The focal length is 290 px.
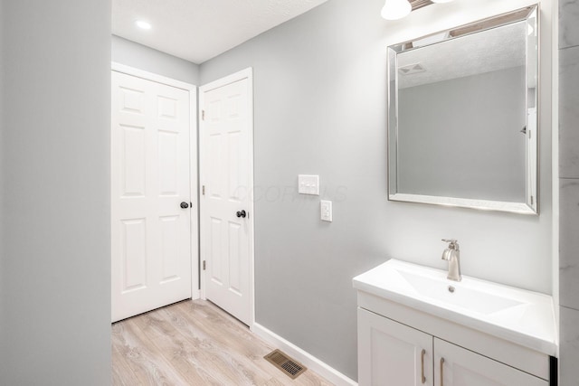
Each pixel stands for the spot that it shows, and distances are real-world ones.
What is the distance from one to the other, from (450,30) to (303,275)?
1.62 metres

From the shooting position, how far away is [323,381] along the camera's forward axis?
185cm

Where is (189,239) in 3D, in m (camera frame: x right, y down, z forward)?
(-1.00, 0.46, 2.89)

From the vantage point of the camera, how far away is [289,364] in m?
1.99

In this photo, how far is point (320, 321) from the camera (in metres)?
1.91

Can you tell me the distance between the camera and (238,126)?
2.46 metres

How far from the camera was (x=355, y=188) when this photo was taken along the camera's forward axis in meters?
1.72

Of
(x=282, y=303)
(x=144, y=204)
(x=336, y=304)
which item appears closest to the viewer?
(x=336, y=304)

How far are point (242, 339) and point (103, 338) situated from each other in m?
1.69

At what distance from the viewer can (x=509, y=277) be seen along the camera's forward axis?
4.11ft

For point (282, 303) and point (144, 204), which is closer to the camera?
point (282, 303)

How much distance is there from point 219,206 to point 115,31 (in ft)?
5.31

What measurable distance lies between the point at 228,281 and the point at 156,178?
114 cm

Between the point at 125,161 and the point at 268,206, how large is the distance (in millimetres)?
1285

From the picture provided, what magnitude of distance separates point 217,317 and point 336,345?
1.23 meters

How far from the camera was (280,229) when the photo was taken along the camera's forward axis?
7.11 feet

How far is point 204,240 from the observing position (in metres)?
2.91

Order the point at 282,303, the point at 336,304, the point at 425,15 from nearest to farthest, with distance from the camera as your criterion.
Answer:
the point at 425,15 → the point at 336,304 → the point at 282,303

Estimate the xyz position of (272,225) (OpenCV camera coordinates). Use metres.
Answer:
(-0.13, 0.25, 2.22)

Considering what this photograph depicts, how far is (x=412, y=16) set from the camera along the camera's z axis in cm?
146

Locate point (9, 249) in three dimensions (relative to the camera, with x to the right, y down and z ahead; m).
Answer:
(-0.60, 0.12, 0.62)

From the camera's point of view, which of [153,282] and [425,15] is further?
[153,282]

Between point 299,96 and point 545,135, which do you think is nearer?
point 545,135
